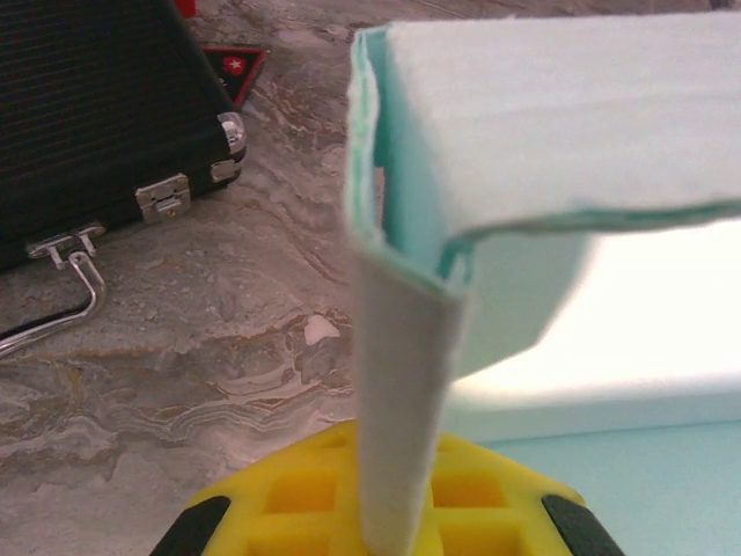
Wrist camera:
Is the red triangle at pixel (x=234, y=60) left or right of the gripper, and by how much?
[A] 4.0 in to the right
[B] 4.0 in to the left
[B] 4.0 in to the left
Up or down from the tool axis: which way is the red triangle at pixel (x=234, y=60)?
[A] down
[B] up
[B] up
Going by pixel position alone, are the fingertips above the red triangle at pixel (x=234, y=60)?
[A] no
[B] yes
[A] no
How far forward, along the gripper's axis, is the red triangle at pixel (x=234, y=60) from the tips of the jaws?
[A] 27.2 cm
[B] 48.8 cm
[A] 27.2 cm
